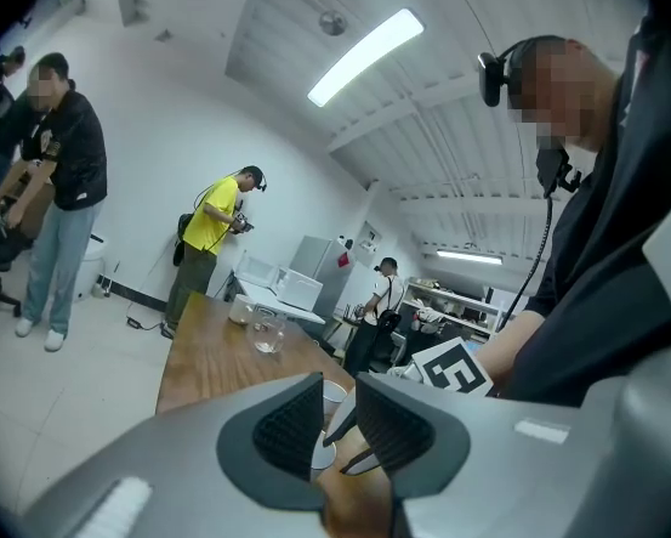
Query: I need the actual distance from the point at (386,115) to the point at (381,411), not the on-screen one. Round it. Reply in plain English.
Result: roughly 2.2 m
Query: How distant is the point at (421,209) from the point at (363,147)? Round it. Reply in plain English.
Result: I'd say 1.3 m.
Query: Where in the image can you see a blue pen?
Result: I can't spot any blue pen.
